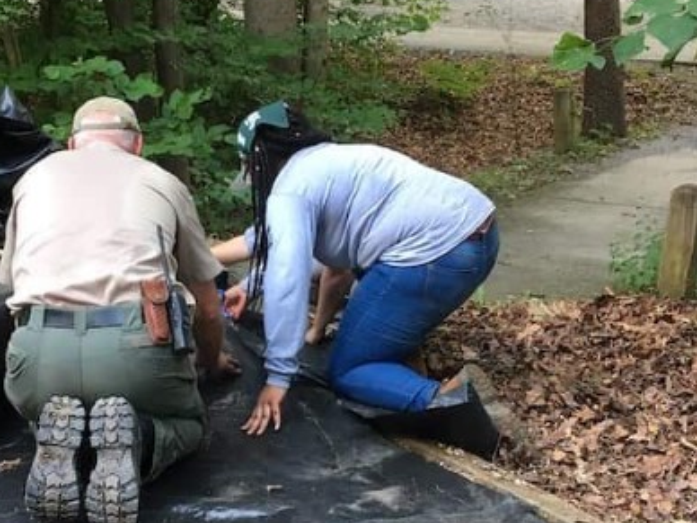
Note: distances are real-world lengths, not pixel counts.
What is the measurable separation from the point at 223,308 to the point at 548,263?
3551mm

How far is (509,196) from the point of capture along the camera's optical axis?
9611 millimetres

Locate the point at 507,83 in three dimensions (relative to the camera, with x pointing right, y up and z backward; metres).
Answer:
(1.85, 2.09, -13.98)

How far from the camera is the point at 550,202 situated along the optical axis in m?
9.32

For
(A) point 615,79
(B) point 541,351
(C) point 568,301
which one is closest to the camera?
(B) point 541,351

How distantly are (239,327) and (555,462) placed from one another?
1.24 metres

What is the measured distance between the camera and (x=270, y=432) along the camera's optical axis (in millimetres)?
3774

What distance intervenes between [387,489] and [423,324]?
0.85 m

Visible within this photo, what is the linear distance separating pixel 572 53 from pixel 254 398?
163 cm

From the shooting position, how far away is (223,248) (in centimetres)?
427

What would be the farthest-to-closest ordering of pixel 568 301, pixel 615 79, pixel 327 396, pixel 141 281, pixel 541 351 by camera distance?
pixel 615 79, pixel 568 301, pixel 541 351, pixel 327 396, pixel 141 281

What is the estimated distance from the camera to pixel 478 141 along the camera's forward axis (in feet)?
39.1

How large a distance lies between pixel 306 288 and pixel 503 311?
6.96ft

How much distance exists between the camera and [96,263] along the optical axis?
3.15 m

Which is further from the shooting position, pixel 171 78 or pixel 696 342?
pixel 171 78

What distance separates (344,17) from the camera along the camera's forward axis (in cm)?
1079

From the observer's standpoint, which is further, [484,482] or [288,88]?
[288,88]

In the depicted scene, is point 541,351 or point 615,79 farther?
point 615,79

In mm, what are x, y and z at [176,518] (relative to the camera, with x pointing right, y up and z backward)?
(-468, -701, -3182)

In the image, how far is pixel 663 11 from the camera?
12.5 ft

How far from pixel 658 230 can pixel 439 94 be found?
5.11m

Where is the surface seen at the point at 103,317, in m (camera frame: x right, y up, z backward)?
(-0.66, -0.15, -3.11)

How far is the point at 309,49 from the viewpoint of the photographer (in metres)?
9.63
